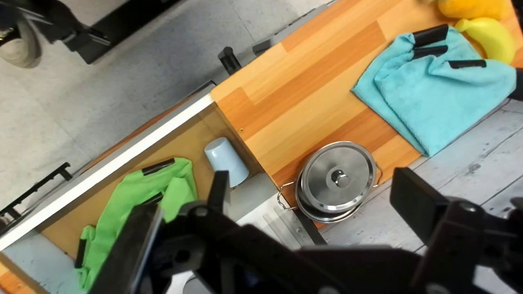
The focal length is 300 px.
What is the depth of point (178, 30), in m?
0.87
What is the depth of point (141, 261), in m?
0.09
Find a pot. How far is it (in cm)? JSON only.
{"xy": [320, 215], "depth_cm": 39.2}
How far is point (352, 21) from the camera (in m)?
0.36
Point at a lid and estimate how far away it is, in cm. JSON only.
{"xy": [322, 185], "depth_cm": 38.0}
